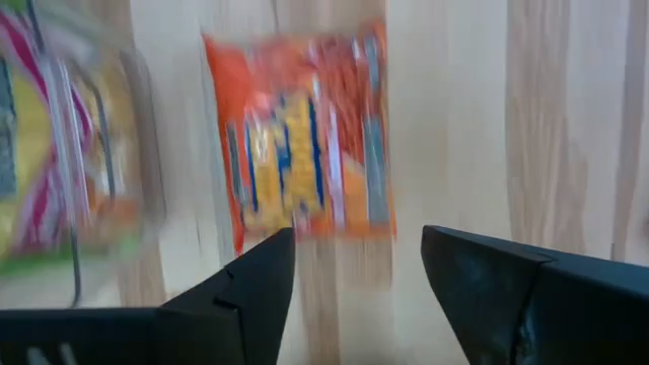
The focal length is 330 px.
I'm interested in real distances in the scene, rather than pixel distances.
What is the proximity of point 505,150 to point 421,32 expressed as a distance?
4.10 inches

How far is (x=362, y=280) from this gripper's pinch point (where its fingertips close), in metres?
0.14

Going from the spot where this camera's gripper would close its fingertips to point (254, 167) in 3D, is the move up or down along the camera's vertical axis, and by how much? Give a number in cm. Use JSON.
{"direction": "up", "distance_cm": 3.0}

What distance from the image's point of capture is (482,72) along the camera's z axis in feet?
0.76

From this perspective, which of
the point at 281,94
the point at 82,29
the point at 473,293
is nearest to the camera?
the point at 473,293

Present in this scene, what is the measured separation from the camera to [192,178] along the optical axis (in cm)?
23.2

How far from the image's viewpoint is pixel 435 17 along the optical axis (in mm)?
228

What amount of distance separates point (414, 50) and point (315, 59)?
7.7 centimetres

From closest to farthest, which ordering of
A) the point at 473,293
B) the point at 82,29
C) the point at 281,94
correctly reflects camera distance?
1. the point at 473,293
2. the point at 281,94
3. the point at 82,29

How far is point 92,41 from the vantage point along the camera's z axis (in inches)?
8.66

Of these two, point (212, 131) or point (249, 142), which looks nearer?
point (249, 142)

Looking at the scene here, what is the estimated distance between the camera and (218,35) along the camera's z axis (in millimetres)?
223

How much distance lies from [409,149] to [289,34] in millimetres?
116

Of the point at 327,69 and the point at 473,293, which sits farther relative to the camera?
the point at 327,69

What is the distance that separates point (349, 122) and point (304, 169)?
4.0 centimetres

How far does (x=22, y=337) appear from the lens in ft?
0.12

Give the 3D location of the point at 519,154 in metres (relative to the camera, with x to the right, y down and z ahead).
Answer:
(0.141, -0.023, 0.239)

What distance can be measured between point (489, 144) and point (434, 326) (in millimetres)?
143

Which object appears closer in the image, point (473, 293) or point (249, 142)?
point (473, 293)

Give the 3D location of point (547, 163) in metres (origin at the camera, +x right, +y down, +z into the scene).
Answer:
(0.162, -0.016, 0.241)

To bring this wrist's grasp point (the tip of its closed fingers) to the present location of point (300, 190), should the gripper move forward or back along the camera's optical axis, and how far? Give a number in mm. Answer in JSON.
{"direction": "forward", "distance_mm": 92}

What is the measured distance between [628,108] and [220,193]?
303 mm

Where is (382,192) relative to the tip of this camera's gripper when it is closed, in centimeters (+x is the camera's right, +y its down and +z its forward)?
(2.5, -1.5, 10.0)

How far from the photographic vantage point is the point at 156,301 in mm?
239

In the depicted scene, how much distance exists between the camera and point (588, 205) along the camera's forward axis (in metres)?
0.24

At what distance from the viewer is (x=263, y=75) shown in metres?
0.20

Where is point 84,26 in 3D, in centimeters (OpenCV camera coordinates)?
(-16.4, -10.7, 21.9)
